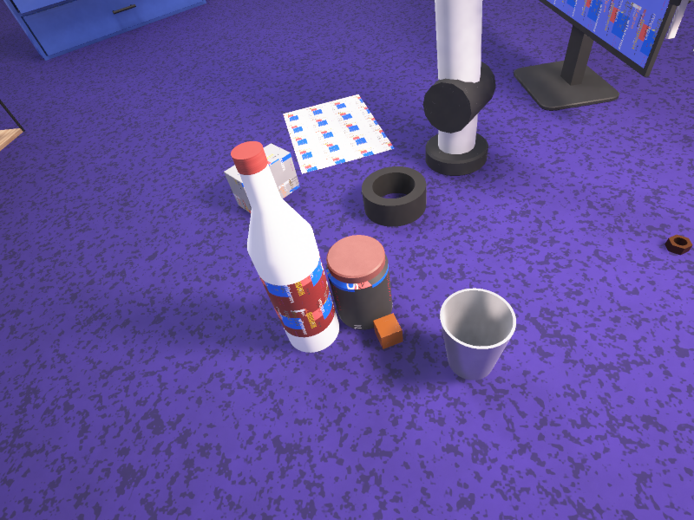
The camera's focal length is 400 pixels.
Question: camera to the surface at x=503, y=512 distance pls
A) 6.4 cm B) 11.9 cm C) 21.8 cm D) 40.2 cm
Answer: D)

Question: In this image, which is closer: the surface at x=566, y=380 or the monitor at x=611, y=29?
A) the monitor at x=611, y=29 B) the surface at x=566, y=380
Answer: B)

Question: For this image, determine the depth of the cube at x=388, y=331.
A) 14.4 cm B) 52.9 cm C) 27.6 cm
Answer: B)

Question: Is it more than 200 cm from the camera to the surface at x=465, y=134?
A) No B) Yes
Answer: A)

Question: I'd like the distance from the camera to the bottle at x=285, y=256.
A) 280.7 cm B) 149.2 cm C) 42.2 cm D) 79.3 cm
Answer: C)

